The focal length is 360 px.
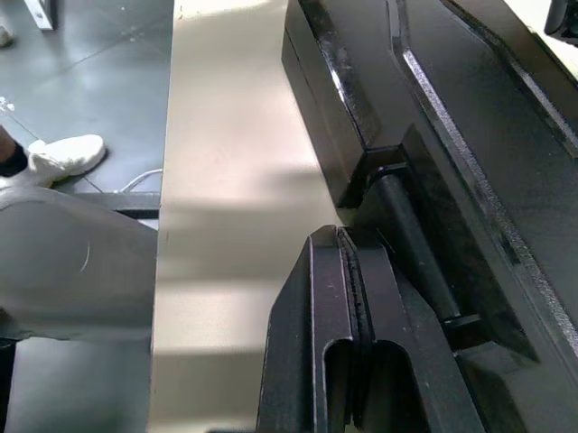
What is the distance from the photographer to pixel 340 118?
0.10 m

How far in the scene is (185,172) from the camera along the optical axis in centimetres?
12.1

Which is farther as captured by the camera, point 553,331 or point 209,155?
point 209,155

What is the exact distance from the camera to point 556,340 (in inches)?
2.41

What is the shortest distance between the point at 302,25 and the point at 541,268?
0.10 m

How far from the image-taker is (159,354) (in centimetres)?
9.2

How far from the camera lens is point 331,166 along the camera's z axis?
0.10m

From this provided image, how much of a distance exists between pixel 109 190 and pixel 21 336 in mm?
663

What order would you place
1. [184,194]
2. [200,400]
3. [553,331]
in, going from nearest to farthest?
1. [553,331]
2. [200,400]
3. [184,194]

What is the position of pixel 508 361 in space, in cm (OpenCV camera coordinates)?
(4.1, 2.6, 6.4)

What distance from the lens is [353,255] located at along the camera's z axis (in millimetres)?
76

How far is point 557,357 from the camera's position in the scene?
60 millimetres

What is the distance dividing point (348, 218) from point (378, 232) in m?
0.03

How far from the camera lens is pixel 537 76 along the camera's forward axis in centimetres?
10.1

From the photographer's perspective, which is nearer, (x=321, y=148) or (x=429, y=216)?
(x=429, y=216)

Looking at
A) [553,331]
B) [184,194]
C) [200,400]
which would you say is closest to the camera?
[553,331]

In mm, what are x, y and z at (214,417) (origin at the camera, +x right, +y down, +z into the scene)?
(-17, 49, 87)

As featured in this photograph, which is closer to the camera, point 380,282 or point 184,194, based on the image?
point 380,282

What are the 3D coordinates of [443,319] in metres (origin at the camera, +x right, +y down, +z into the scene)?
(0.032, 0.021, 0.071)

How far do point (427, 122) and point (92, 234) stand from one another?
0.793 feet

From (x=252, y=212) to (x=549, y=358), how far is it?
82mm

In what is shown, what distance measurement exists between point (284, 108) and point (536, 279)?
101 mm

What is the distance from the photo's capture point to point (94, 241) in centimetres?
25.2
